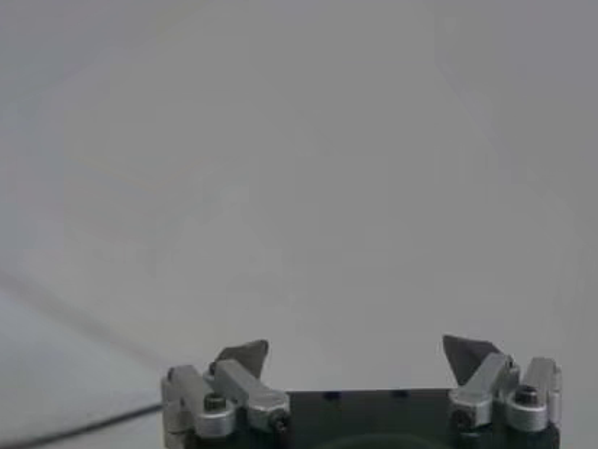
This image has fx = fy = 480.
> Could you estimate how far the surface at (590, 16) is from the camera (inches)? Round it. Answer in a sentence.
In camera coordinates, the surface at (590, 16) has a depth of 13 in.
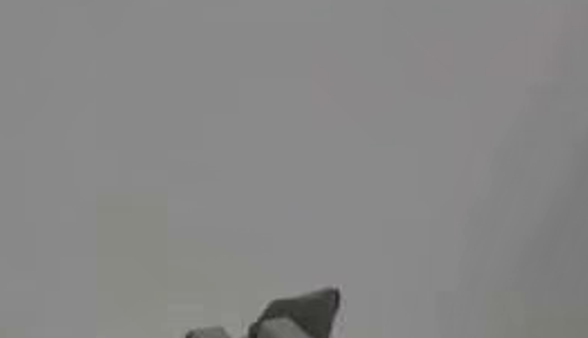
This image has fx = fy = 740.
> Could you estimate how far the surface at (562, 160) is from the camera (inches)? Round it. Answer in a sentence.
In camera coordinates, the surface at (562, 160) has a depth of 23 in.
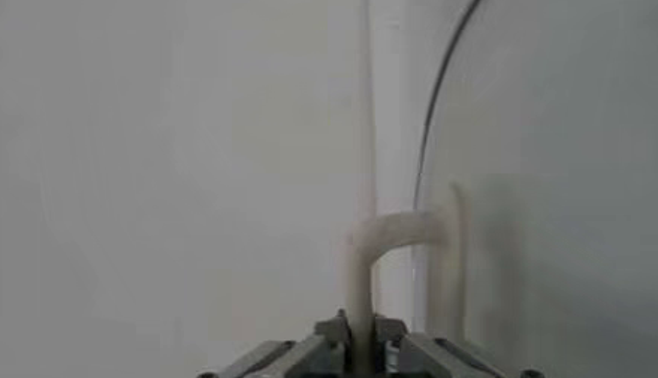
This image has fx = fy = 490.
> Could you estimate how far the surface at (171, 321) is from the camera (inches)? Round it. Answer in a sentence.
In camera coordinates, the surface at (171, 321) has a depth of 19 in.
